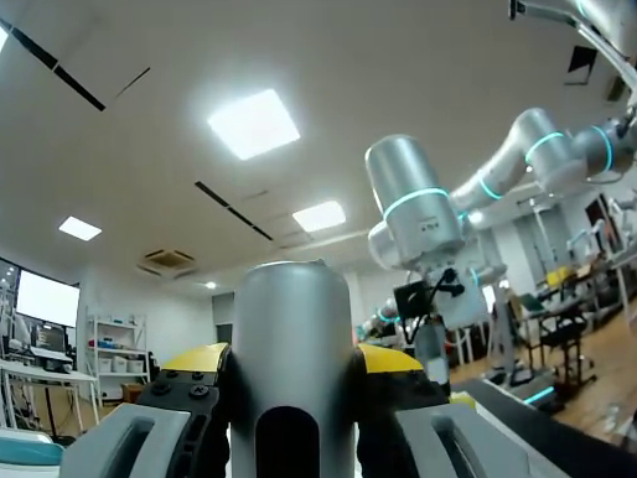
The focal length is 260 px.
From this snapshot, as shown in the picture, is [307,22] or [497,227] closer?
[307,22]

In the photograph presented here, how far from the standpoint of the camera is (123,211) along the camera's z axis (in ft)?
8.302

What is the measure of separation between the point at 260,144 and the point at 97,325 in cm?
428.3

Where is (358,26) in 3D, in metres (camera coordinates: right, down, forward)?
(0.303, -1.408, 1.309)

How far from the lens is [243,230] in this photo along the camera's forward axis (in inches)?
138.75

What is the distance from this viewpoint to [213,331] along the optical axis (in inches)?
229.38

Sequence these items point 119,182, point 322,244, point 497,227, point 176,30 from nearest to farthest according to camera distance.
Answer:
point 176,30
point 119,182
point 322,244
point 497,227

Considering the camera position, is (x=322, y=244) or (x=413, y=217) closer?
(x=413, y=217)

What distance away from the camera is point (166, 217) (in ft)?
9.390

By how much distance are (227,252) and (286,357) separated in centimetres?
418.6

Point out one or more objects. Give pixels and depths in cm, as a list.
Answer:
- probe (291, 388): 7.6 cm

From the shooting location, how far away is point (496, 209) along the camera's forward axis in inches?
161.99

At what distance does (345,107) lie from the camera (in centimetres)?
197.6

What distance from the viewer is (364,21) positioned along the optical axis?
4.178 feet

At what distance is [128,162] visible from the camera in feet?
6.309

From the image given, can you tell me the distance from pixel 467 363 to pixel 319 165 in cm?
398.7

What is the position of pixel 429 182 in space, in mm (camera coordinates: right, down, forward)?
(152, -75, 329)

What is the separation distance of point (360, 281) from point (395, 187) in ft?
16.827
